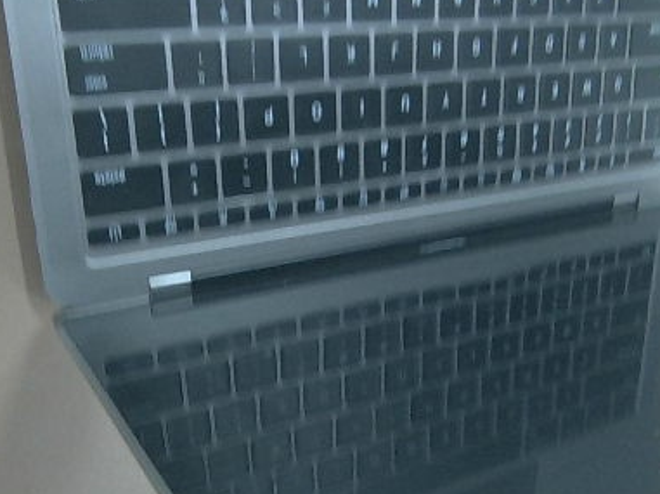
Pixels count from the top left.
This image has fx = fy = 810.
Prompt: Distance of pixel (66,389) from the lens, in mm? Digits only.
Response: 275

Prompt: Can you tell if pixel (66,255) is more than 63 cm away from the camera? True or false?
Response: False.

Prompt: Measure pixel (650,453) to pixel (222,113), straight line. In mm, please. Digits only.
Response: 167

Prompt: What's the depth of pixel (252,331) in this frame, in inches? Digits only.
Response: 10.1

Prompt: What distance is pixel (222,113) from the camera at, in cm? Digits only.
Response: 27.3

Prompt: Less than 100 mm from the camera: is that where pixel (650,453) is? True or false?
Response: False.

